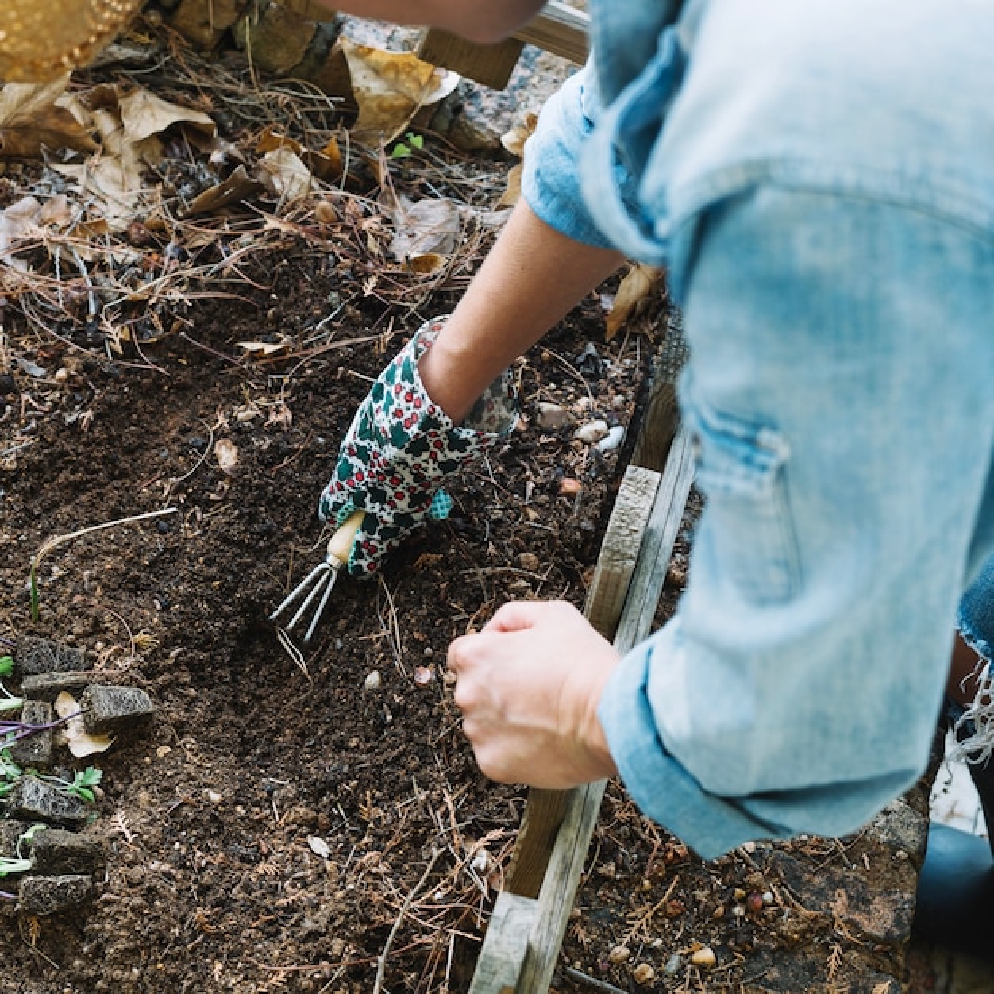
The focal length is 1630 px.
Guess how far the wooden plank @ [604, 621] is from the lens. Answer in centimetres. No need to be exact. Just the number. 106
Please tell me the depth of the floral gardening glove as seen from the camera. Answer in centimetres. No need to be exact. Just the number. 112
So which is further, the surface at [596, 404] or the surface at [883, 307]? surface at [596, 404]
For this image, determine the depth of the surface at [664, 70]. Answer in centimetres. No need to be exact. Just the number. 69
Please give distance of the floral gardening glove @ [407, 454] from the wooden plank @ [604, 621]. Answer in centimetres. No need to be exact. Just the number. 18
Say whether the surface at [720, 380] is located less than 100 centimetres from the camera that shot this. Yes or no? Yes.
